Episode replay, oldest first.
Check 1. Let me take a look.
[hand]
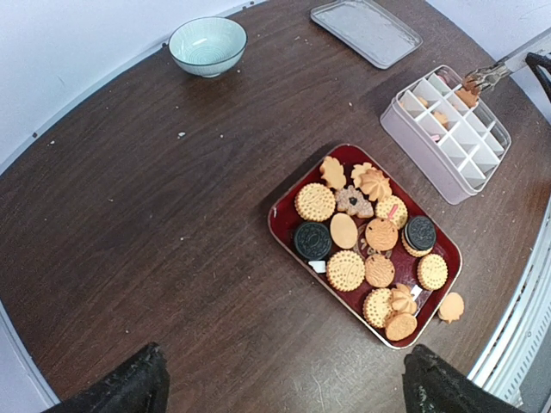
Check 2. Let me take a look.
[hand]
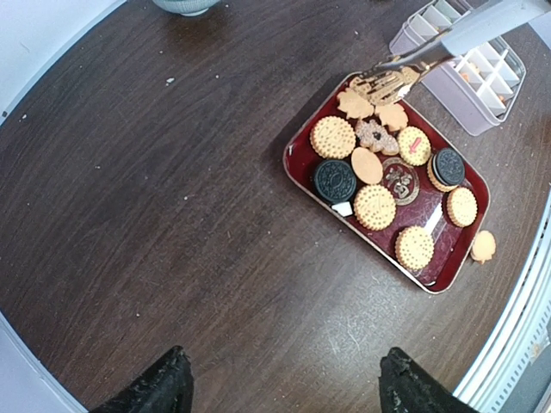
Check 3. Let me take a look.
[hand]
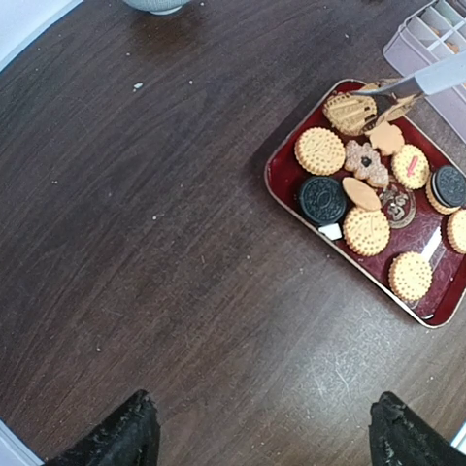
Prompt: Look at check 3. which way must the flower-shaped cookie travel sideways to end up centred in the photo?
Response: left

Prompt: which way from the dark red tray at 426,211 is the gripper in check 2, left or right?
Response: left

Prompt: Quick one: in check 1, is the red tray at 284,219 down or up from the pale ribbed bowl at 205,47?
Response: down

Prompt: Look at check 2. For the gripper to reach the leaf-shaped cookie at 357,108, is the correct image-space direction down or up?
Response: up

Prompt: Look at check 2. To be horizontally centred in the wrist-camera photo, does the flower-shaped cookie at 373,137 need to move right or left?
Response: left

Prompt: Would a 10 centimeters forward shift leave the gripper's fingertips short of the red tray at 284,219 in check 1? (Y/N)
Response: Y.

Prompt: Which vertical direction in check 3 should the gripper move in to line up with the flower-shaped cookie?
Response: up

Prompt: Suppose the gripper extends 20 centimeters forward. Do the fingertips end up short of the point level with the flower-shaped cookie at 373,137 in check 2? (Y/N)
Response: Y.

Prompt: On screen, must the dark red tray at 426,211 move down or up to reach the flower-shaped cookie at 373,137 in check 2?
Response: up

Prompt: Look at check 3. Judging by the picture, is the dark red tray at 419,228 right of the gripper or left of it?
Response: right

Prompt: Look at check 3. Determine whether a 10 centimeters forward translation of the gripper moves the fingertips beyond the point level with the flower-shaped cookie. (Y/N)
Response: N.

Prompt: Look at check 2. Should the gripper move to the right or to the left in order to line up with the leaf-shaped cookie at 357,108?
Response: right

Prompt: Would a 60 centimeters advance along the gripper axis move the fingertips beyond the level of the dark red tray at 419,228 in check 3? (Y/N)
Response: Y.

